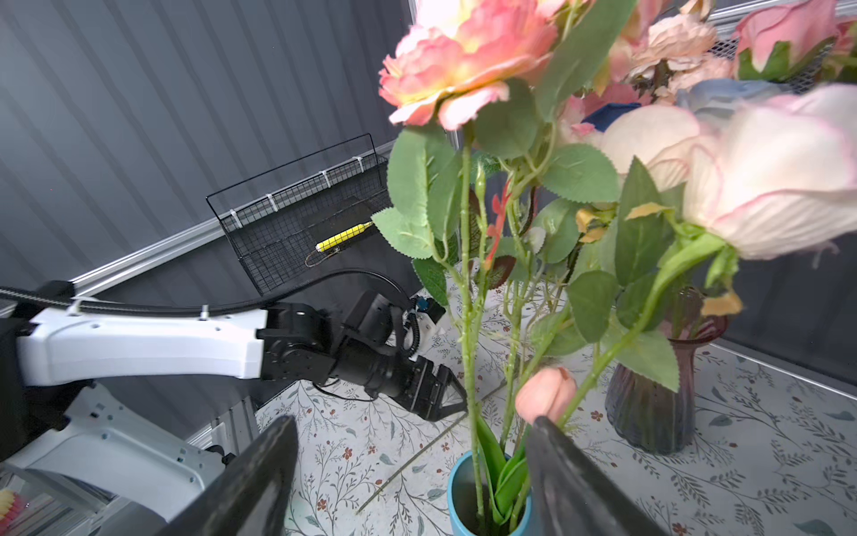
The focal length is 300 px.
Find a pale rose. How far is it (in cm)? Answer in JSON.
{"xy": [471, 43], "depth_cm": 11.6}
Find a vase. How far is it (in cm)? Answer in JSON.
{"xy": [650, 414], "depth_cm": 38.4}
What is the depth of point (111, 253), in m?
0.529
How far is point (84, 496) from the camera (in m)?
0.575
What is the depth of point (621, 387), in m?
0.422
